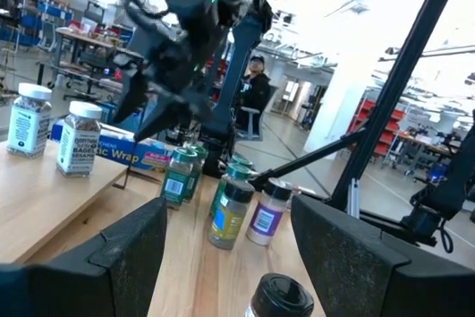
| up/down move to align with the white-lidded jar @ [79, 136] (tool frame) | Down: 61 mm |
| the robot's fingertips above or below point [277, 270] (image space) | Above |
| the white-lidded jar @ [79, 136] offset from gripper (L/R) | Left: 190 mm |
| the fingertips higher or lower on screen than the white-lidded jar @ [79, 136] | Lower |
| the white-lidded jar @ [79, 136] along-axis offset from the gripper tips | 317 mm |
